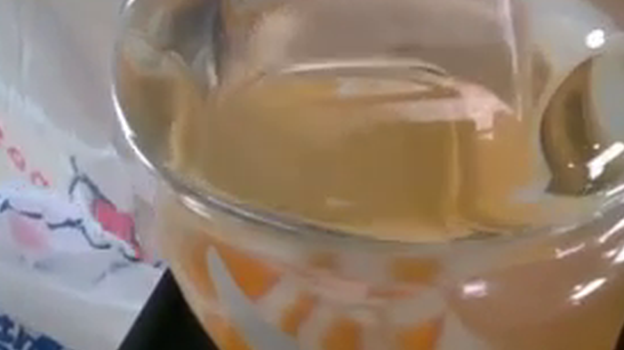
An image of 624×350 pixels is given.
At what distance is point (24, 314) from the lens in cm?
22.9

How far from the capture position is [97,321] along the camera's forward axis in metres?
0.242

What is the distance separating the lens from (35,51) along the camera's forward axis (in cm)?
38.4

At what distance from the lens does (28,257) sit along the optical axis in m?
0.217

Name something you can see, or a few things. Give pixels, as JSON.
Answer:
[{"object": "bottle", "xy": [408, 163]}]

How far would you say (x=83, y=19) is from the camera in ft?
1.407

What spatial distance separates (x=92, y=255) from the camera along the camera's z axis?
9.06 inches

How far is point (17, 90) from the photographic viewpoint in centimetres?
35.0
